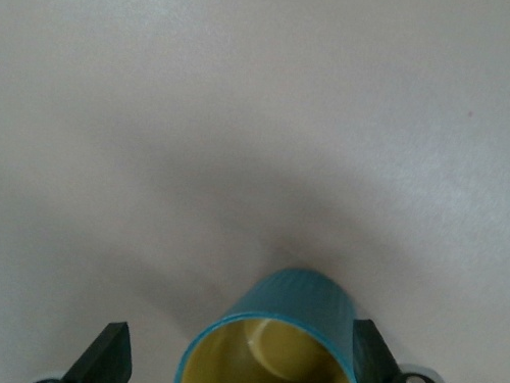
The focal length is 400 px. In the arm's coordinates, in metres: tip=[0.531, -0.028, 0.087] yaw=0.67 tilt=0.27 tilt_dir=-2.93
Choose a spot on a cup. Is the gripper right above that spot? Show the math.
Cup: pixel (291, 310)
Spot straight below the gripper: (284, 279)
Offset right in the picture ≈ 0.020 m
Offset up in the picture ≈ 0.007 m (measured parallel to the ground, though from here the point appears below the landing spot)
Picture right, in the arm's axes = (cos(yaw), sin(yaw)) = (cos(0.67), sin(0.67)) = (0.784, 0.621)
Picture up, in the arm's axes = (-sin(yaw), cos(yaw)) = (-0.621, 0.784)
Move = offset right × picture right + offset up × picture up = 0.020 × (0.784, 0.621) + 0.007 × (-0.621, 0.784) = (0.011, 0.018) m
Target = tip + move = (0.531, -0.028) + (0.011, 0.018) = (0.542, -0.010) m
Distance to move = √(0.011² + 0.018²) = 0.021 m
Lined up (within 0.02 m)? 0.021 ≥ 0.02, so no
